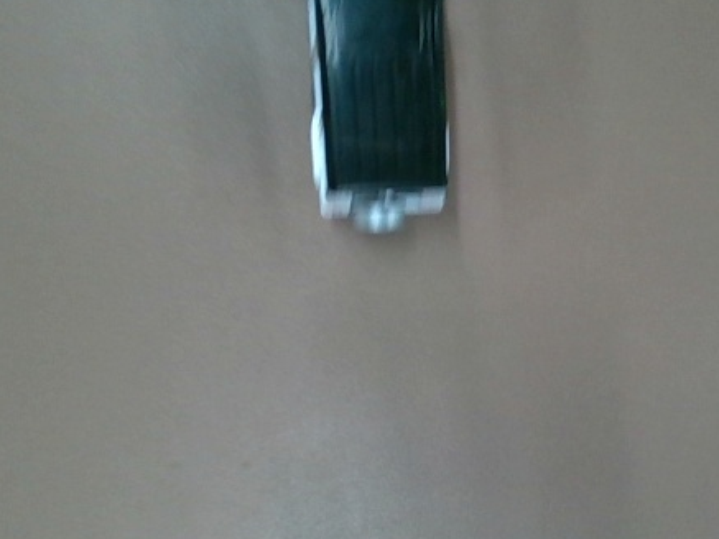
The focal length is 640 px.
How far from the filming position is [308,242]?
279 mm

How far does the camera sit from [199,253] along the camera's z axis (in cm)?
27.8

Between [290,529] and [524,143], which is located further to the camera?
[290,529]

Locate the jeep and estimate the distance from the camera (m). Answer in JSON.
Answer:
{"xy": [382, 89], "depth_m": 0.242}

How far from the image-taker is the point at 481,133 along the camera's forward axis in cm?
27.4

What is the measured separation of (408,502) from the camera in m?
0.297

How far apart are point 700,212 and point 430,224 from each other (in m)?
0.124

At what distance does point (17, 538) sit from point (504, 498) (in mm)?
228

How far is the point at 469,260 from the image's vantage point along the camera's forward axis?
0.281m

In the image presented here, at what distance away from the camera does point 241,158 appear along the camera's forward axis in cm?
27.3

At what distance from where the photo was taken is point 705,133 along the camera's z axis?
276mm

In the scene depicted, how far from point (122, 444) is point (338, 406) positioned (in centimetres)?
9.8

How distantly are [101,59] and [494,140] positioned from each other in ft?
0.529

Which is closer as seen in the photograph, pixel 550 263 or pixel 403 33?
pixel 403 33

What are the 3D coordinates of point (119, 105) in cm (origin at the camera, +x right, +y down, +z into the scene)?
(-9.5, -6.5, 26.9)

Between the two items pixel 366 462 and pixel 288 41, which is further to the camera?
pixel 366 462

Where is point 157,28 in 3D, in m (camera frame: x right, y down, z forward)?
(-0.079, -0.094, 0.266)

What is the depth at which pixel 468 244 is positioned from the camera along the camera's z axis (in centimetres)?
28.1
